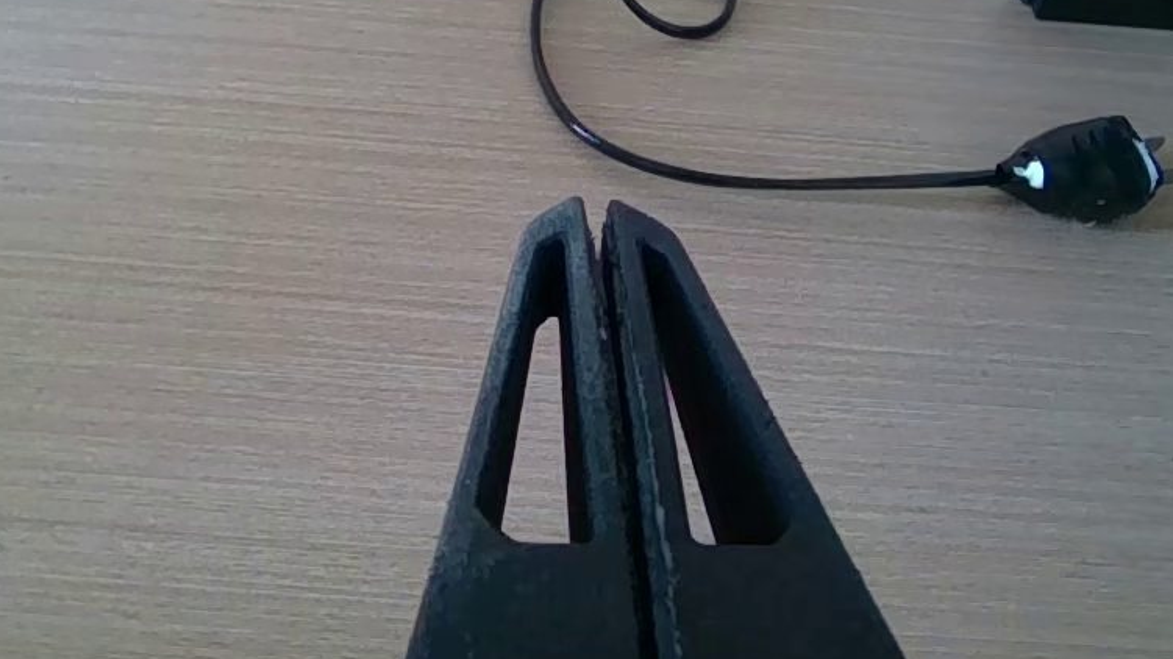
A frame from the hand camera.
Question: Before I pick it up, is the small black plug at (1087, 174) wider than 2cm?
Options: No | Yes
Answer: Yes

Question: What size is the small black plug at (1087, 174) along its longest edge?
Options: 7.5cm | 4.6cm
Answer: 4.6cm

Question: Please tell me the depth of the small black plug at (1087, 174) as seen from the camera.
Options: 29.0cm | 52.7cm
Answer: 29.0cm

